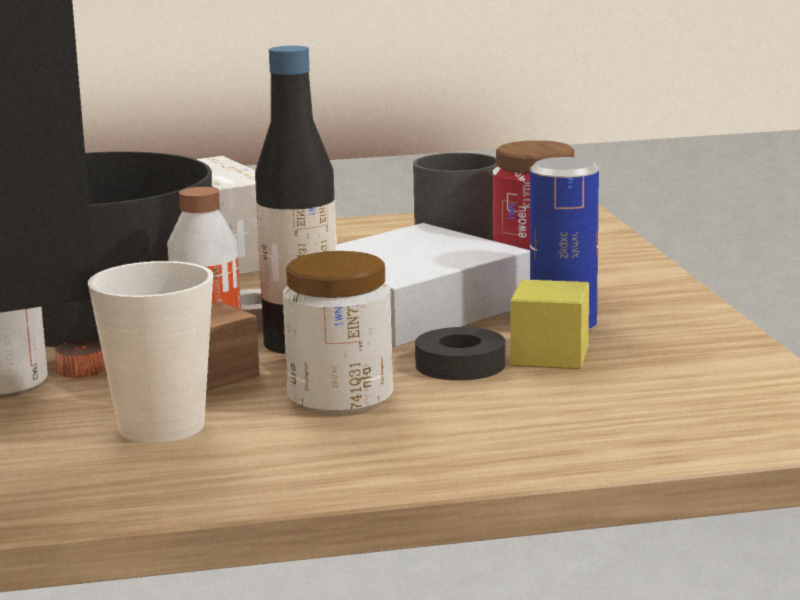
- the cube at pixel column 549, row 324 or pixel column 468, row 237 nearer camera: the cube at pixel column 549, row 324
- the gear at pixel column 80, row 359 or pixel column 222, row 523 nearer camera: pixel column 222, row 523
- the jar at pixel column 338, row 332 or pixel column 672, row 552 nearer camera: the jar at pixel column 338, row 332
- estimated depth of pixel column 238, row 314: 4 ft
- measured depth of the bottle at pixel column 290, row 187: 4 ft
- distance the bottle at pixel column 290, row 187 to pixel column 672, row 552: 6 ft
